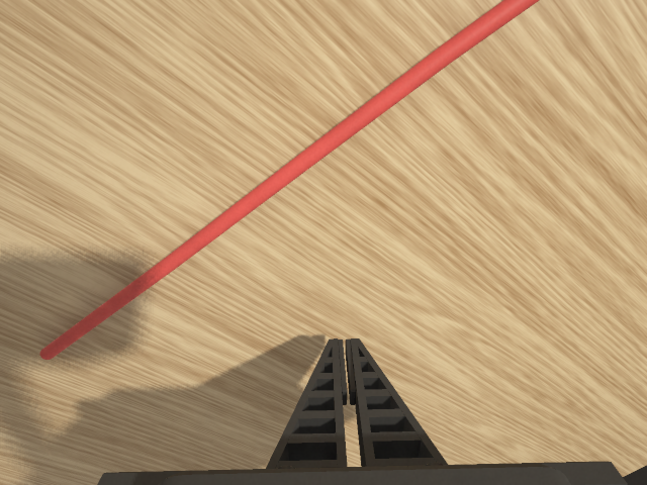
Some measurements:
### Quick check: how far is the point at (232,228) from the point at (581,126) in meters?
about 0.126 m

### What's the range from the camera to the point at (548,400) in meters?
about 0.179 m

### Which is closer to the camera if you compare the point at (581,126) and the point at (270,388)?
the point at (581,126)

